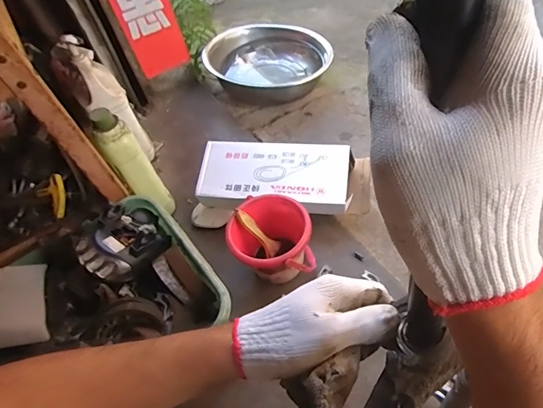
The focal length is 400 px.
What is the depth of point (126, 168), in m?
0.767
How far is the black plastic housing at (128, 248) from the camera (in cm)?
68.0
